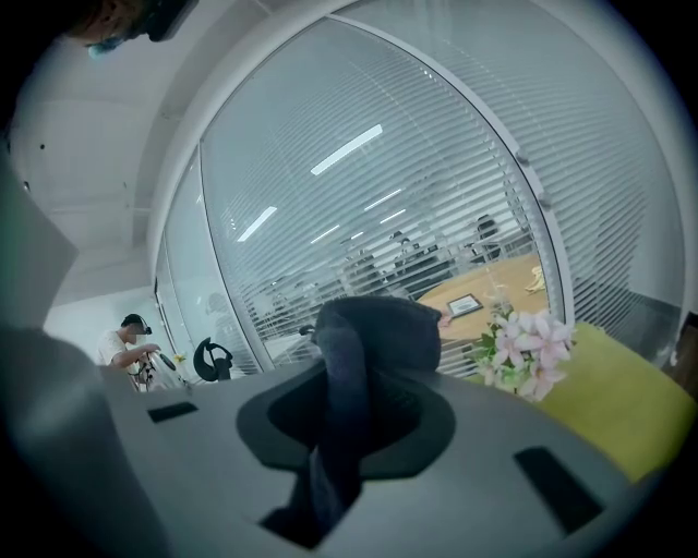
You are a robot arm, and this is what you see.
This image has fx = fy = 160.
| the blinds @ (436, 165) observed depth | 30 cm |
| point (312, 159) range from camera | 42 cm |
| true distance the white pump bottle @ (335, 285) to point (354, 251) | no white pump bottle in view |
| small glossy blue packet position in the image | no small glossy blue packet in view |
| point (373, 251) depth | 40 cm |
